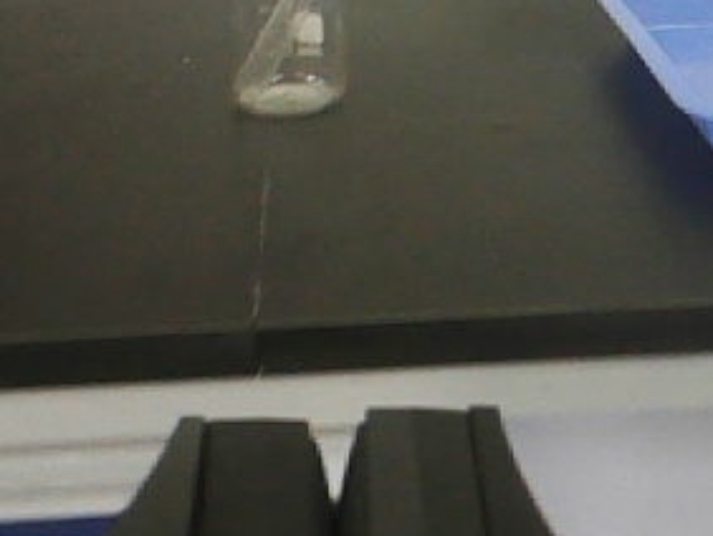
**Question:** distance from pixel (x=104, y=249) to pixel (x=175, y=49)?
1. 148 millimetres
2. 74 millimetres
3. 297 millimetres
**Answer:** 3.

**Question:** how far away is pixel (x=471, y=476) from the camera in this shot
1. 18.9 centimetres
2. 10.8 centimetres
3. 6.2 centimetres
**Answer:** 2.

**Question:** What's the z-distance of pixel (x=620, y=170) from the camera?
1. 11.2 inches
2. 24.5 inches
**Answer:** 2.

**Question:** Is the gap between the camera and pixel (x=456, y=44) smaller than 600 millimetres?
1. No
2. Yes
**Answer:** 1.

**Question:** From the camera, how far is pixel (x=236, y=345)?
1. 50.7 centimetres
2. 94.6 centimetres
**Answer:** 1.

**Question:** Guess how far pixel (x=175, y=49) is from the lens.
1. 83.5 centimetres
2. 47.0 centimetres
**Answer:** 1.

